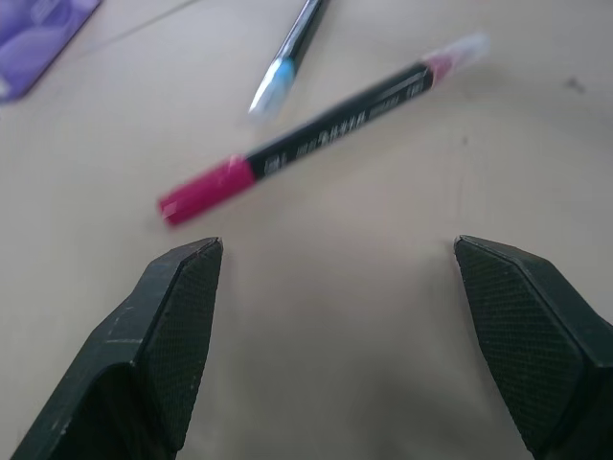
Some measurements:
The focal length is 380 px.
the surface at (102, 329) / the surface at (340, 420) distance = 53 mm
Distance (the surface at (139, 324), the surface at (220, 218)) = 66 mm
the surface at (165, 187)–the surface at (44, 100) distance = 121 mm
